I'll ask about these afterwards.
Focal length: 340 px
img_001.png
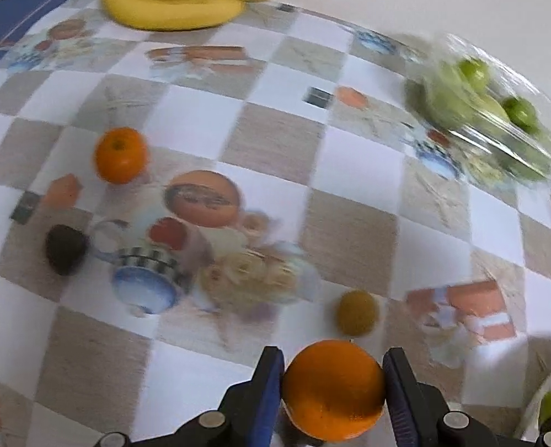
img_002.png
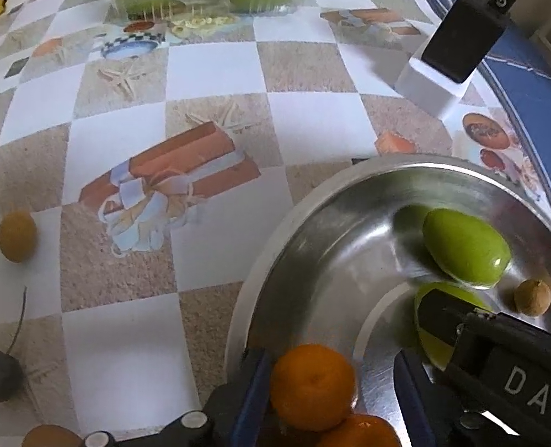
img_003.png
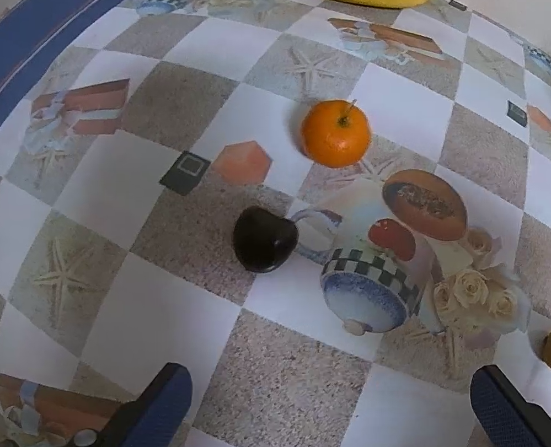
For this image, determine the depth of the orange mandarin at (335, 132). Approximately 16.1 centimeters
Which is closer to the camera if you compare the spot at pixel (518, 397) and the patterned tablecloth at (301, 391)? The spot at pixel (518, 397)
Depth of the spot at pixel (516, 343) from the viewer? Approximately 14.5 centimeters
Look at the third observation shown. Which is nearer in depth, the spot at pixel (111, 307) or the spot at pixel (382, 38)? The spot at pixel (111, 307)
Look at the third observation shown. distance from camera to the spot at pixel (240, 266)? Approximately 16.2 centimeters
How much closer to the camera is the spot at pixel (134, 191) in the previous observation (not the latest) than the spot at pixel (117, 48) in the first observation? 9.8 centimeters
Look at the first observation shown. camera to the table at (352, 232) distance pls Approximately 22.2 centimeters
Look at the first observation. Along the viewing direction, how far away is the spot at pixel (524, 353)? Approximately 19.9 centimeters
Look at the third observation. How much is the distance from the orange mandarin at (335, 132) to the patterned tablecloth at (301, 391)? Approximately 12.4 centimeters
